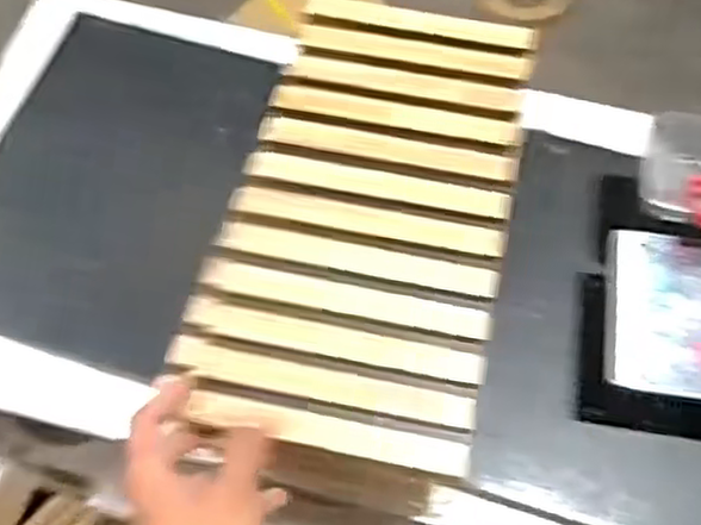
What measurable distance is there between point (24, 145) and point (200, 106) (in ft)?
0.537

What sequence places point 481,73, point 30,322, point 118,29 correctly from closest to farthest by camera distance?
point 481,73 → point 30,322 → point 118,29

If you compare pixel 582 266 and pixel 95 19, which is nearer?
pixel 582 266

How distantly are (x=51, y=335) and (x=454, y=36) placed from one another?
0.420 meters

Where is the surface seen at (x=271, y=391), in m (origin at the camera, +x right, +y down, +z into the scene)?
(-0.053, 0.085, 0.567)

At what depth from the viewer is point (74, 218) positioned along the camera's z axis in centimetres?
75.9

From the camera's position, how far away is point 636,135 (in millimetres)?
679

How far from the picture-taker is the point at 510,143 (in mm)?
644

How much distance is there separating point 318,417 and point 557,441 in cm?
26.8

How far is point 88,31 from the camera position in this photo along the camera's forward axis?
821 millimetres

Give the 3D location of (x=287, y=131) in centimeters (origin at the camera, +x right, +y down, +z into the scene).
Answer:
(-4.7, -10.0, 64.3)

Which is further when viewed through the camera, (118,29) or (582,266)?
(118,29)

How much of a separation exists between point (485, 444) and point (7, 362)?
414 millimetres

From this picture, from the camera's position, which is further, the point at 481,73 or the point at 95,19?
the point at 95,19

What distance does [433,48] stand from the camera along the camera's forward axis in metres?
0.666

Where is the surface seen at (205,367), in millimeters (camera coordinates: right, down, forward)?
(-97, 70, 569)

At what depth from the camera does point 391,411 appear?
56.3 cm

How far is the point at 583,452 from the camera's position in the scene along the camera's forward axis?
71.6 cm

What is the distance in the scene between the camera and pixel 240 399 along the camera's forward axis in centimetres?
55.6

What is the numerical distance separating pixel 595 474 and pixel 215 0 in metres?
2.127

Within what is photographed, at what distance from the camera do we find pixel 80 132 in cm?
78.0

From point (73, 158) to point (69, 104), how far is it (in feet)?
0.187

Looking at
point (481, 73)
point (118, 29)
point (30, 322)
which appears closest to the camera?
point (481, 73)
